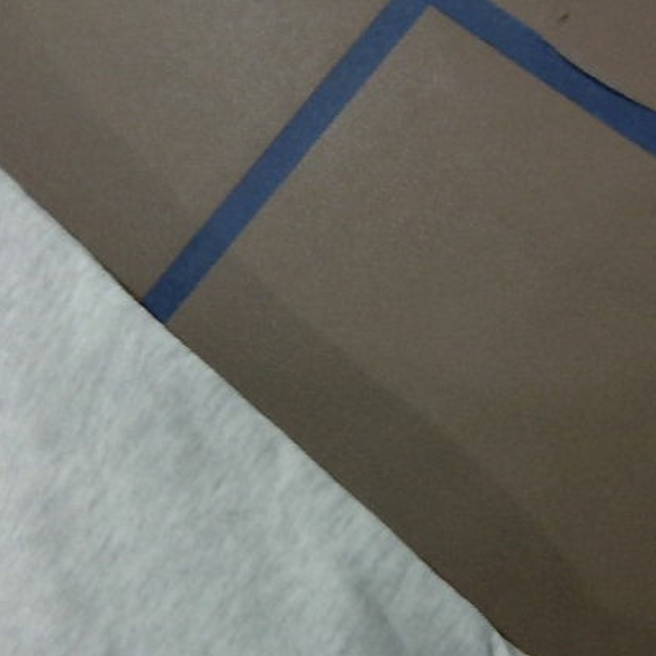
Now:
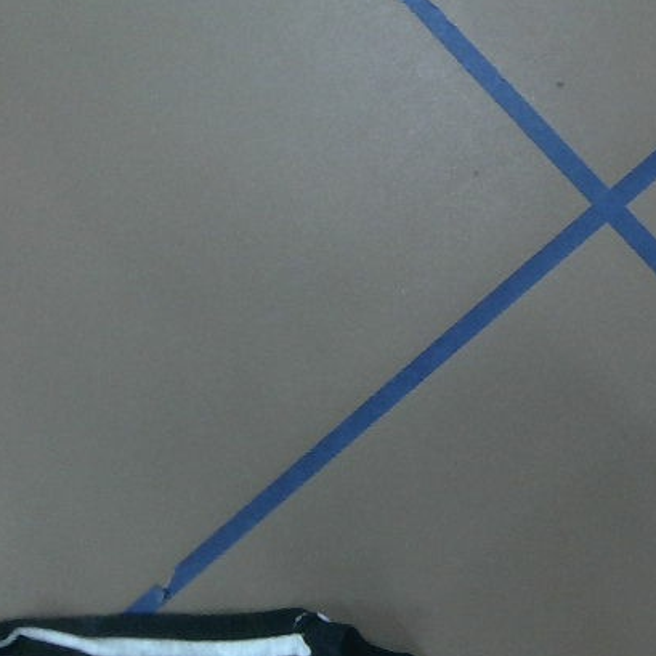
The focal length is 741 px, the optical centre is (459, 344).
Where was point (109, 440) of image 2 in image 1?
out of view
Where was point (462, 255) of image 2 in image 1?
[216, 101]
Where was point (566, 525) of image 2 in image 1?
[440, 494]
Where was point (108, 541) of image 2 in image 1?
out of view
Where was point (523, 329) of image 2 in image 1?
[325, 192]
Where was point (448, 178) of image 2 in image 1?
out of view
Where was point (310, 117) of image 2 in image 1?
out of view
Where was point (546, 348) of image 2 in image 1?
[364, 214]
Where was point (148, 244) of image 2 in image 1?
out of view
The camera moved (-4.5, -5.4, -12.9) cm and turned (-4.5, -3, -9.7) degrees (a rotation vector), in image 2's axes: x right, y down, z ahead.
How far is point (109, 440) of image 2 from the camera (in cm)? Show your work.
In image 1: out of view, so can't triangulate
Estimated depth ≈ 35.3 cm
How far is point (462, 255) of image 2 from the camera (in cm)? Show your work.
In image 1: (216, 101)
Lens distortion: small
Corrected for the turn = (216, 101) rotated by (4.5, 3, 9.7) degrees = (301, 4)
Parallax in y = 4 - 255 = -251 px
Pixels from centre = 4 - 344 = -340 px
Depth = (focal length * move down - pixels from centre * move ahead) / parallax = (741 * (-5.4) - (-340) * (-12.9)) / (-251) = (-4001.4 - 4386) / (-251) = -8387.4 / (-251) = 33.4 cm
